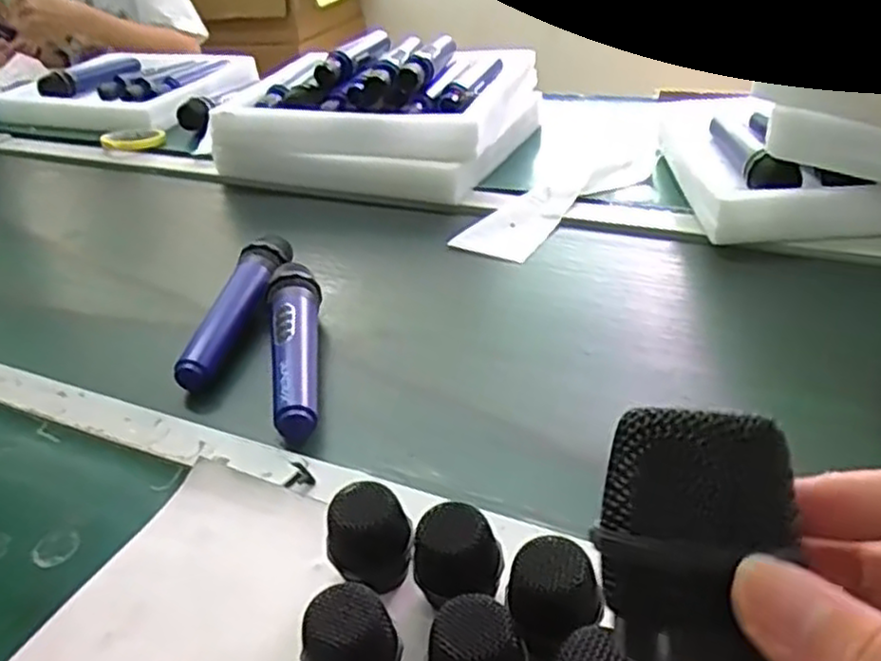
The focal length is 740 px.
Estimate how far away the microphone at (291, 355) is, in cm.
60.5
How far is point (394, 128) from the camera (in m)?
0.908
